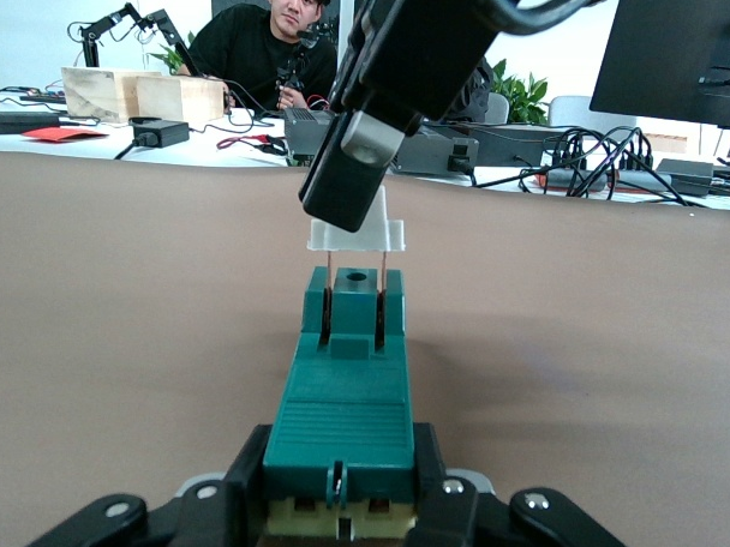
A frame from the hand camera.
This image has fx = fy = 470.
Prompt: What's the range from the camera to the spot at pixel (34,391), in cm? Answer in JSON.
Response: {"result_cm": 18.6}

Prompt: What's the range from the camera to the spot at pixel (478,302), in cm? Answer in JSON.
Response: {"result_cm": 29.0}

Prompt: What's the range from the camera to the spot at pixel (686,118), in cm? Answer in JSON.
Response: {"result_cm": 78.5}

Prompt: What's the range from the camera to the spot at pixel (343,299), in cm? Answer in JSON.
Response: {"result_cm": 18.2}

